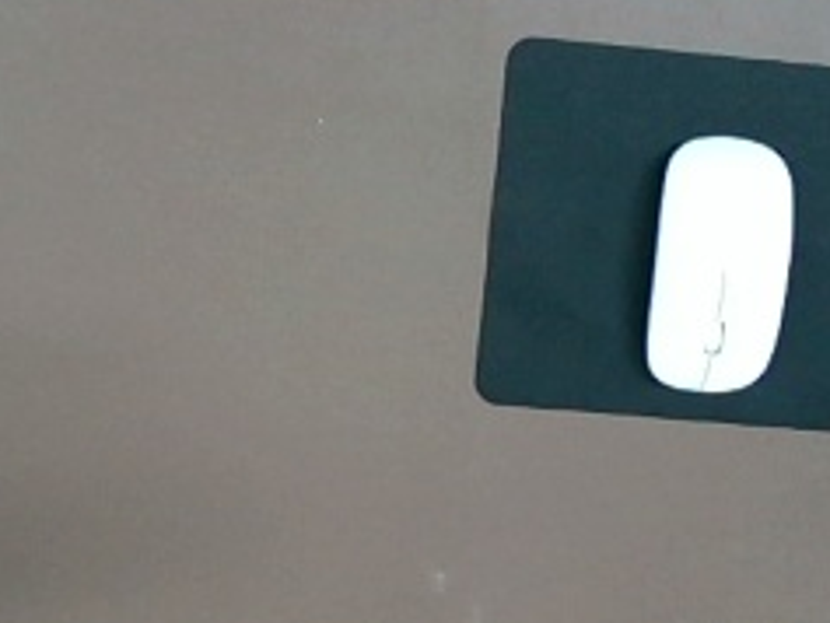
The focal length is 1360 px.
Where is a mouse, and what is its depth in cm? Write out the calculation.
Location: (730, 190)
Edges: (708, 393), (736, 139)
Size in pixels = √((736 - 708)² + (393 - 139)²) = 256 px
True size ≈ 11.4 cm
Distance from the camera = focal length × true size / size in pixels = 1360 × 11.4 / 256 = 60.6 cm
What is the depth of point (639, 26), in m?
0.590
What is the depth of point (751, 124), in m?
0.598
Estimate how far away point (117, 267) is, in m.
0.596
